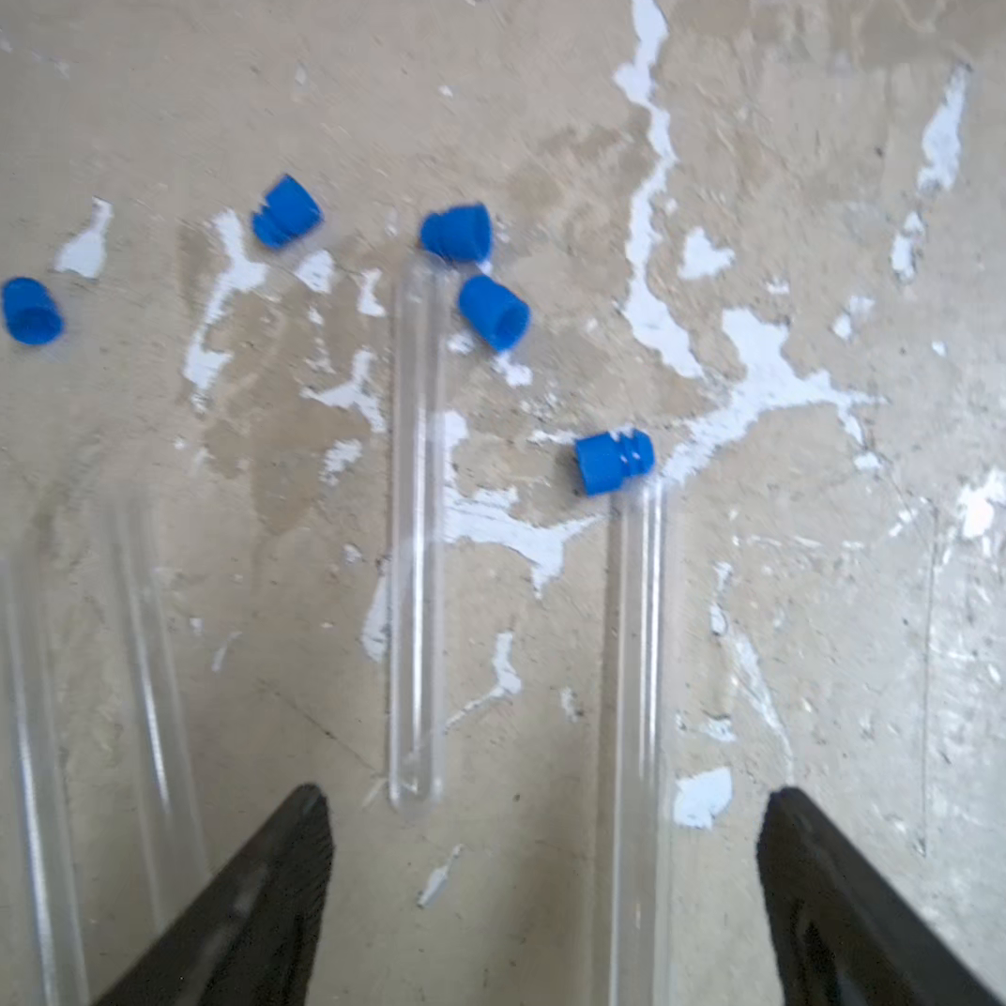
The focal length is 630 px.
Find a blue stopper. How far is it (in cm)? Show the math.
Pixel: (290, 215)
Edges: (259, 241), (308, 192)
Span in the image = √((308 - 259)² + (241 - 192)²) = 69 px
Actual span ≈ 2.3 cm
Distance from the camera = focal length × actual span / span in the image = 630 × 2.3 / 69 = 21.0 cm
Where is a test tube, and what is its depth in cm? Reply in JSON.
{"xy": [421, 301], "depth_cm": 20.6}
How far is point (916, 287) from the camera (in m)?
0.18
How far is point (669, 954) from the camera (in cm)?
15.5
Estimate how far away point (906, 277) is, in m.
0.18
